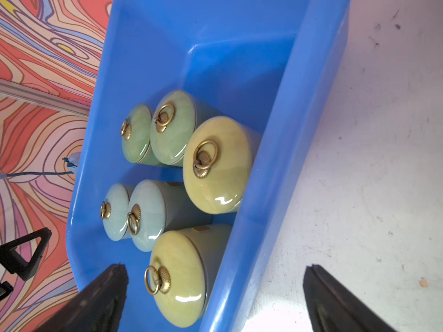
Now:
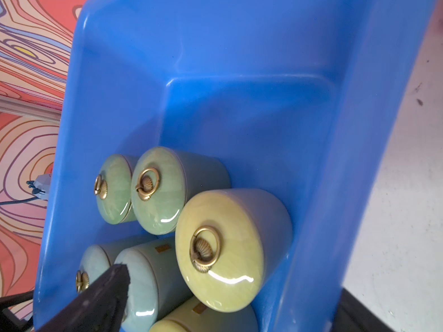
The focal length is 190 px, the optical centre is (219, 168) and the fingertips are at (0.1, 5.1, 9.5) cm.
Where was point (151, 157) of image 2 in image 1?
[169, 97]
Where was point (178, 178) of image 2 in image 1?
[190, 111]
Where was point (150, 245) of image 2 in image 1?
[163, 181]
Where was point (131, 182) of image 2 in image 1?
[149, 120]
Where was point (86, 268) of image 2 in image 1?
[110, 200]
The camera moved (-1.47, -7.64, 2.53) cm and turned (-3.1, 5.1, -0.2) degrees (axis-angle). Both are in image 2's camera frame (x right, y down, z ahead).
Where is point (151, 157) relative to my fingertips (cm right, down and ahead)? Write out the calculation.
In image 1: (169, 97)
Lens distortion: small
Without the rotation = (169, 97) rotated by (3.1, -5.1, 0.2) degrees = (149, 83)
Disparity in y = 83 − 157 = -74 px
Pixels from centre = 83 − 168 = -85 px
Depth = (focal length × move down − pixels from centre × move ahead) / disparity = (190 × (-7.64) − (-85) × 2.53) / (-74) = (-1451.6 − (-215.05)) / (-74) = -1236.55 / (-74) = 16.7 cm
Right of the camera = (x − centre x) × depth / focal length = (151 − 219) × 16.7 / 190 = -6.0 cm
Down from the camera = (y − centre y) × depth / focal length = (157 − 168) × 16.7 / 190 = -1.0 cm
Offset = (right, down, depth) − fingertips = (-6.0, -1.0, 16.7) − (0.1, 5.1, 9.5) = (-6.1, -6.1, 7.2) cm
Between the fingers? no
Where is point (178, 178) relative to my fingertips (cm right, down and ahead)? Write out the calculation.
In image 1: (190, 111)
Lens distortion: small
Without the rotation = (190, 111) rotated by (3.1, -5.1, 0.2) degrees = (172, 98)
Disparity in y = 98 − 178 = -80 px
Pixels from centre = 98 − 168 = -70 px
Depth = (focal length × move down − pixels from centre × move ahead) / disparity = (190 × (-7.64) − (-70) × 2.53) / (-80) = (-1451.6 − (-177.1)) / (-80) = -1274.5 / (-80) = 15.9 cm
Right of the camera = (x − centre x) × depth / focal length = (178 − 219) × 15.9 / 190 = -3.4 cm
Down from the camera = (y − centre y) × depth / focal length = (178 − 168) × 15.9 / 190 = 0.8 cm
Offset = (right, down, depth) − fingertips = (-3.4, 0.8, 15.9) − (0.1, 5.1, 9.5) = (-3.5, -4.3, 6.4) cm
Between the fingers? no
